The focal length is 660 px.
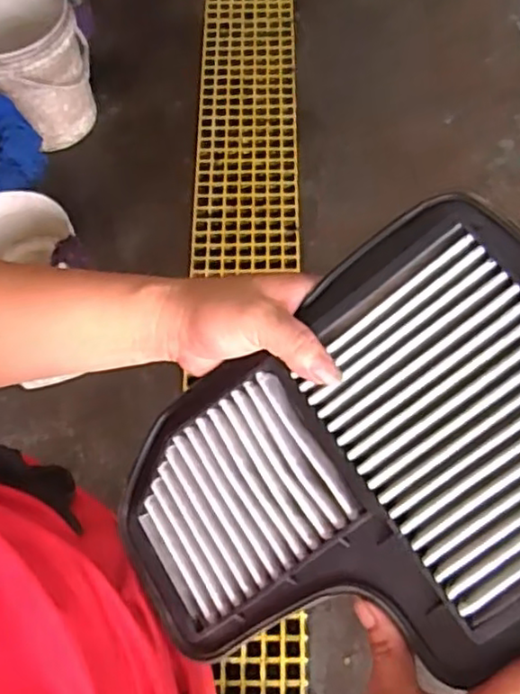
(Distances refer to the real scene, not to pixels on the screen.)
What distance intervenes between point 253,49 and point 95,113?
595mm

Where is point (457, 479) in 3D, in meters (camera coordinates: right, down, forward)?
(0.109, 0.073, 0.369)

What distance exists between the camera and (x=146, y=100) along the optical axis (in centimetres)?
189.5

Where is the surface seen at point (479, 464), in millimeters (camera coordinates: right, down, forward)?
(121, 64, 366)

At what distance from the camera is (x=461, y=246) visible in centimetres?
37.7

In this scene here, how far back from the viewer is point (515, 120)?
187.9 centimetres

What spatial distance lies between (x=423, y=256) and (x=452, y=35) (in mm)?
1960

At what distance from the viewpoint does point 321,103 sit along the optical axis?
1.99 meters

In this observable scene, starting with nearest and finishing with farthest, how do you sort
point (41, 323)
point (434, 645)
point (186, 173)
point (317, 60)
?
point (434, 645), point (41, 323), point (186, 173), point (317, 60)

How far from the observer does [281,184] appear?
5.927 ft

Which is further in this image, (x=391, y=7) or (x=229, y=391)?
(x=391, y=7)

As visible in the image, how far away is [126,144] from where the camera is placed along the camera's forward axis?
183.9cm

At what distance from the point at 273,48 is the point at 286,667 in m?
1.78

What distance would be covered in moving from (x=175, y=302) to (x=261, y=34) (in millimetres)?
2009

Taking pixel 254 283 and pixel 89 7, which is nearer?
pixel 254 283

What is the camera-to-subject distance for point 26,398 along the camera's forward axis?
5.348ft

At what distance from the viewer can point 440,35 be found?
6.650ft

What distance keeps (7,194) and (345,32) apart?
4.028 ft

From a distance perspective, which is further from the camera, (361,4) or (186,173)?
(361,4)

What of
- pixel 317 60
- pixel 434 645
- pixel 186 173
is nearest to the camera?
pixel 434 645

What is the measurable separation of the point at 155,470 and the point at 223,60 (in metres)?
1.90

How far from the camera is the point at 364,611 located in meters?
0.38

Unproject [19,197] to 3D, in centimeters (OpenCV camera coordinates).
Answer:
(-56.2, -35.0, 153.5)
